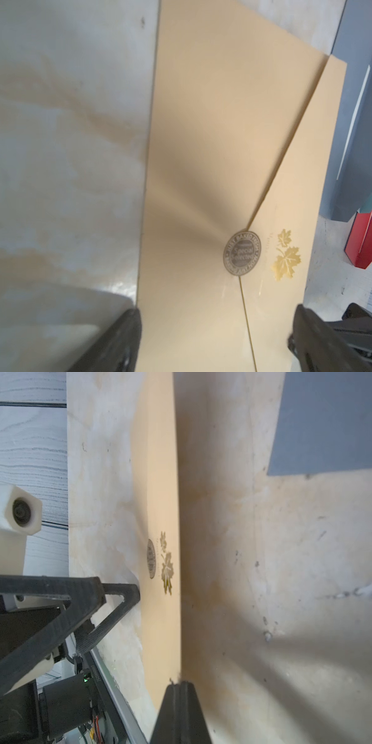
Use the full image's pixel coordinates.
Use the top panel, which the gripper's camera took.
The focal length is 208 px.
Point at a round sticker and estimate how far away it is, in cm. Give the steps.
Location: (242, 252)
Endpoints: (242, 231), (242, 275)
Apparent size = 275 − 231 = 44 px
Actual size ≈ 2.7 cm
Depth = focal length × actual size / apparent size = 208 × 2.7 / 44 = 12.8 cm
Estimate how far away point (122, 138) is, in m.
0.074
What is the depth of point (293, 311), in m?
0.172
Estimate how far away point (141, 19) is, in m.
0.071
